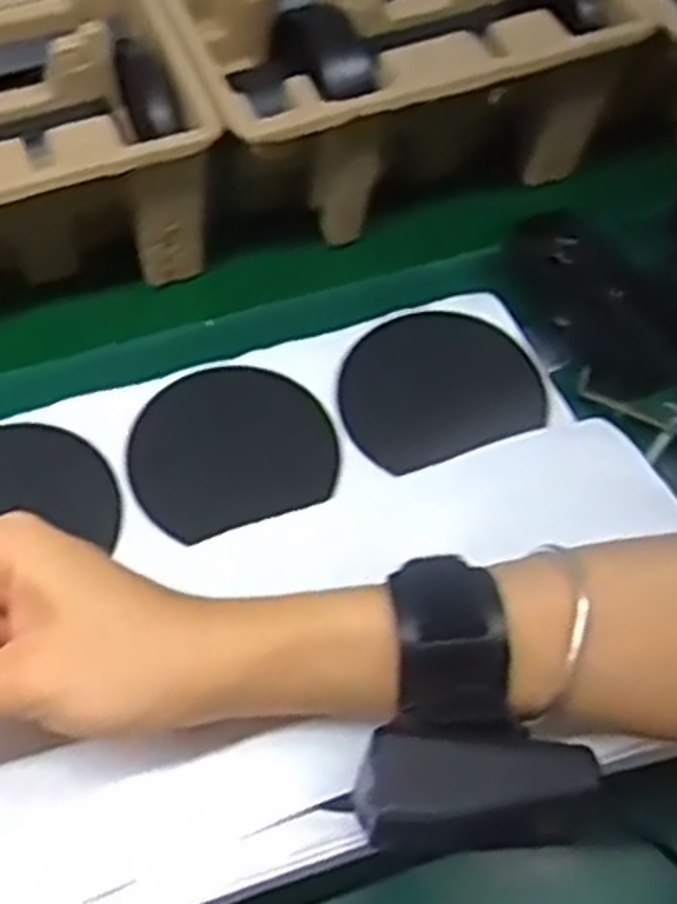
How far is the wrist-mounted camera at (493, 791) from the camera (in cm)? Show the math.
Edge pixels: (354, 787), (594, 804)
True span ≈ 7.3 cm
Span in the image = √((594 - 354)² + (804 - 787)²) = 241 px
Focal length ≈ 1030 px
Distance from the camera = focal length × true span / span in the image = 1030 × 7.3 / 241 = 31.2 cm
